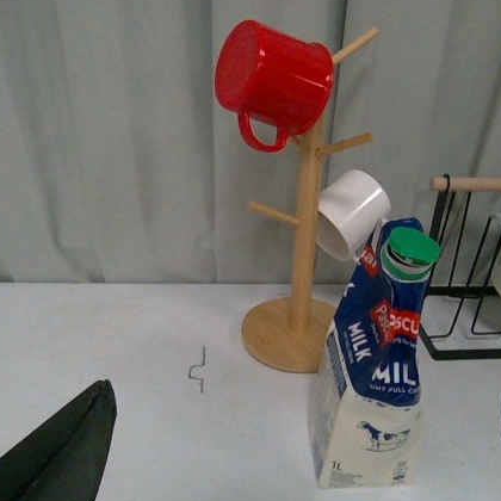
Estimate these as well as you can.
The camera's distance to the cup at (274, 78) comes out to thirty-four centimetres.
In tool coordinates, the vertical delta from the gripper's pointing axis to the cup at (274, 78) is three centimetres up.
